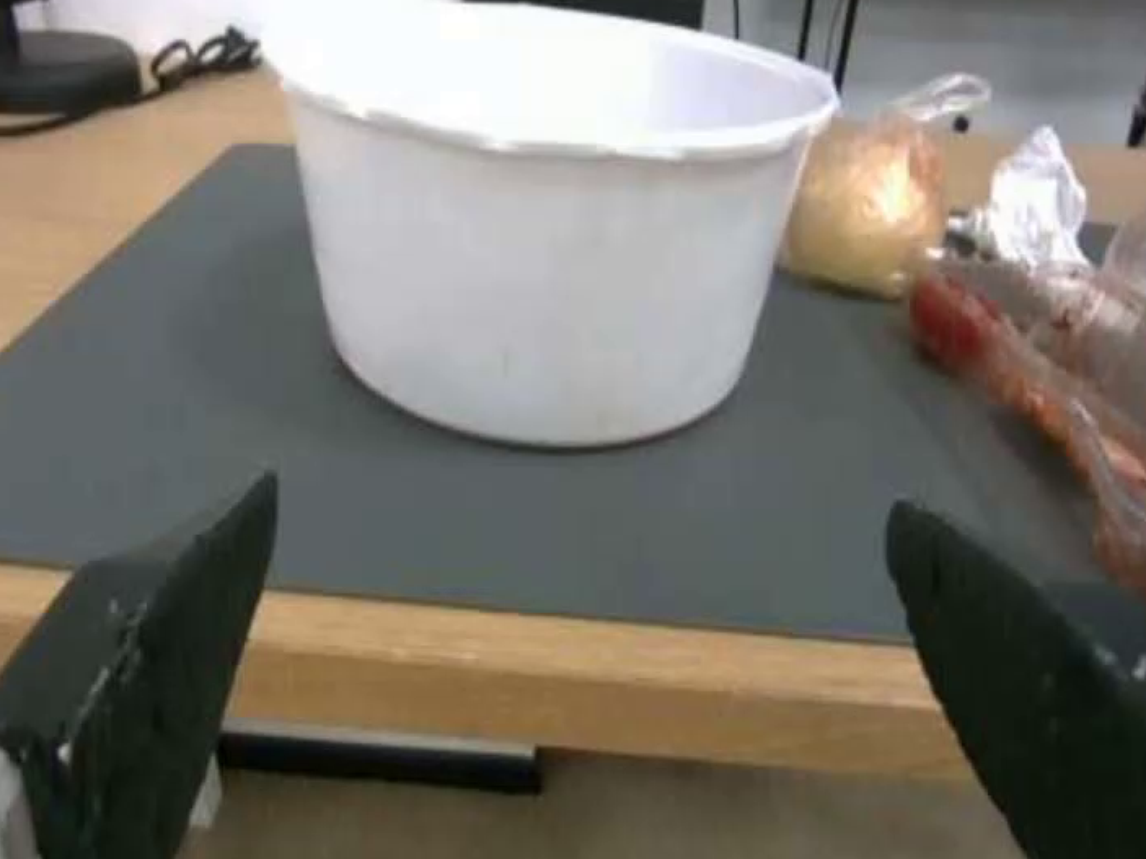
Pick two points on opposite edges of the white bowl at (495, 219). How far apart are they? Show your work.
Actual size ≈ 18.3 cm
Edge pixels: (302, 193), (775, 259)
Apparent size = sqrt((775 - 302)^2 + (259 - 193)^2) = 478 px
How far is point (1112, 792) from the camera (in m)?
0.084
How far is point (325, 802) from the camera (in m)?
1.210
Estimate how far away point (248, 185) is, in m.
0.523
